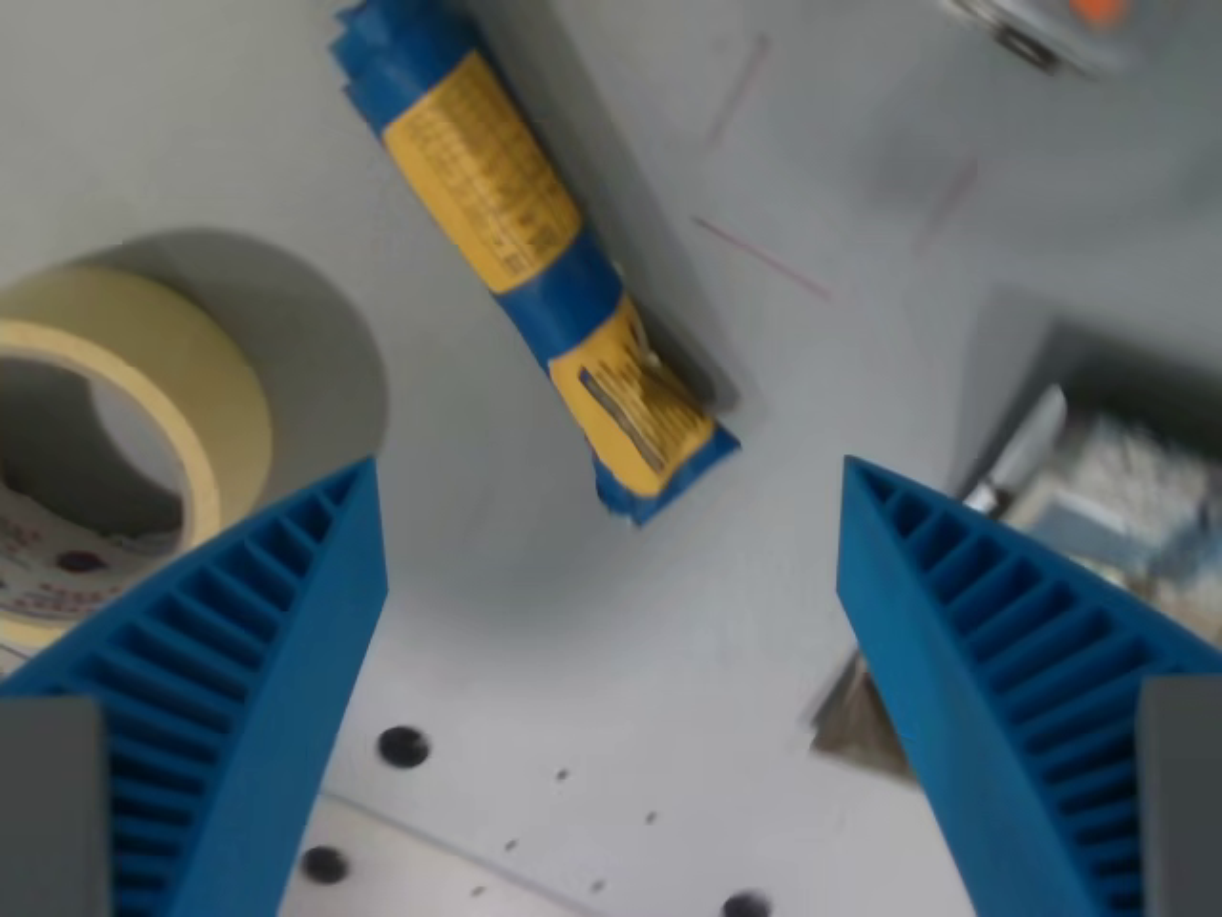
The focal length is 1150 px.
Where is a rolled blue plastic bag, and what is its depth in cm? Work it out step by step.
Location: (531, 249)
Edges: (480, 276), (581, 210)
Size in the image = sqrt((581 - 480)^2 + (276 - 210)^2) = 121 px
Real size ≈ 3.1 cm
Depth = focal length * real size / size in the image = 1150 * 3.1 / 121 = 29.5 cm
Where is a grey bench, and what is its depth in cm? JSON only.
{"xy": [632, 612], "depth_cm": 37.2}
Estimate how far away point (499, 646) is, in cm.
37.8
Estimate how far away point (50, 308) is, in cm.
29.5
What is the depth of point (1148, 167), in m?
0.312
